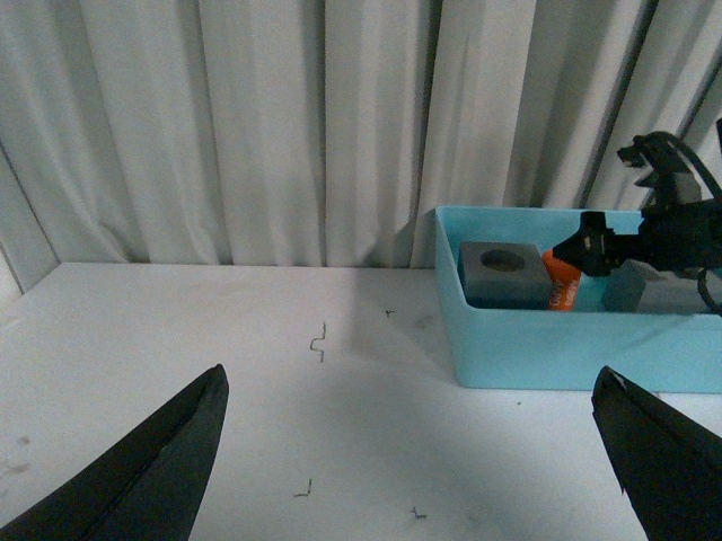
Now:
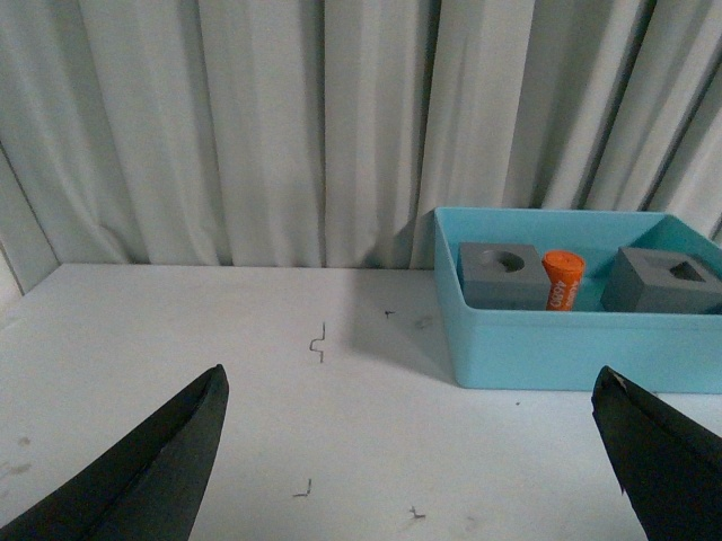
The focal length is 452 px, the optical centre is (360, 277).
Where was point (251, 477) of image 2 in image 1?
[251, 477]
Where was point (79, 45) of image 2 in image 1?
[79, 43]
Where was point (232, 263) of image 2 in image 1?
[233, 262]
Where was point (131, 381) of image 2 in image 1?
[131, 380]
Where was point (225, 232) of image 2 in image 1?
[225, 231]
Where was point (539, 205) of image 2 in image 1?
[540, 204]
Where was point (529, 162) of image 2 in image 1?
[530, 162]
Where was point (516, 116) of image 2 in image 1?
[517, 115]
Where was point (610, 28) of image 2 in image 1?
[612, 27]
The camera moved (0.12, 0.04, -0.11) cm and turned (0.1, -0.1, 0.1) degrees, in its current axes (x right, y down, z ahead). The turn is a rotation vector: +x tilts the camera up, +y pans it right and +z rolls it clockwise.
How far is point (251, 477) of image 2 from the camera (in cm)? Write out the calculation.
Match in image 1: (251, 477)
Lens distortion: small
With the camera's turn undone = (251, 477) rotated by (-0.1, 0.1, -0.1) degrees = (252, 478)
Parallax in x = 252 - 251 = 1 px, too small to triangulate
Depth: about 37.4 cm
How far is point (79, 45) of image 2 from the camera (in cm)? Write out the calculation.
Match in image 1: (79, 43)
Lens distortion: small
With the camera's turn undone = (79, 43) rotated by (-0.1, 0.1, -0.1) degrees = (80, 45)
Parallax in x = 80 - 79 = 1 px, too small to triangulate
Depth: about 49.4 cm
